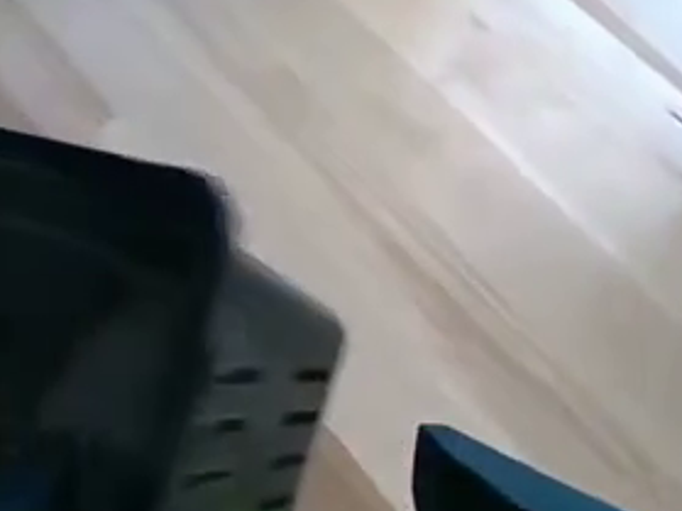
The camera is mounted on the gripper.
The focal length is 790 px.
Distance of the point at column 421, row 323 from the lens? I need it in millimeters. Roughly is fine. Approximately 316 millimeters
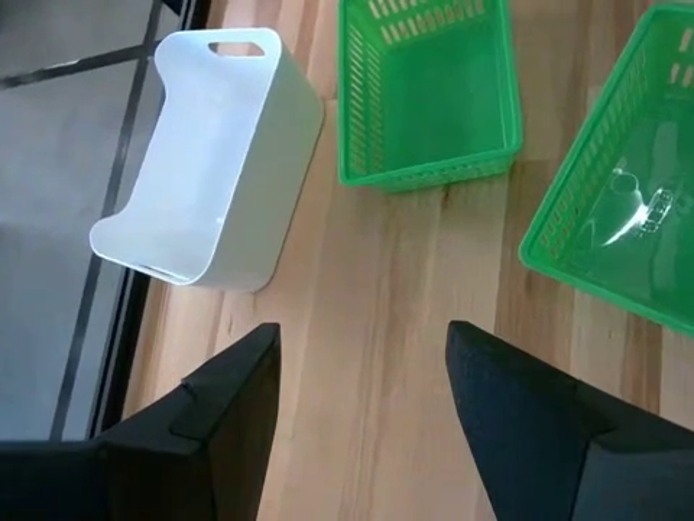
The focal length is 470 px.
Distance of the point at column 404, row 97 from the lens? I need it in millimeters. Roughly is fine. Approximately 367 millimeters
